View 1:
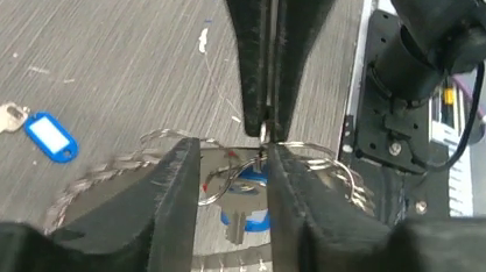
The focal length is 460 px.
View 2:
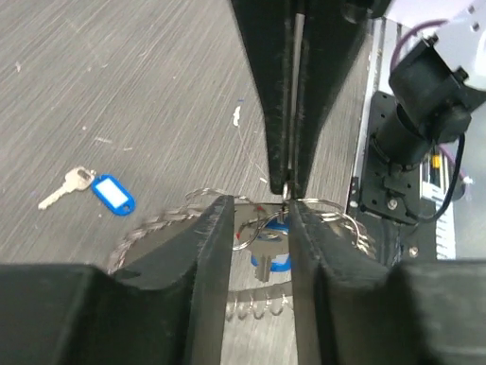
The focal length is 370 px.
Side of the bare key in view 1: left.
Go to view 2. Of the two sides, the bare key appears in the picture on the left.
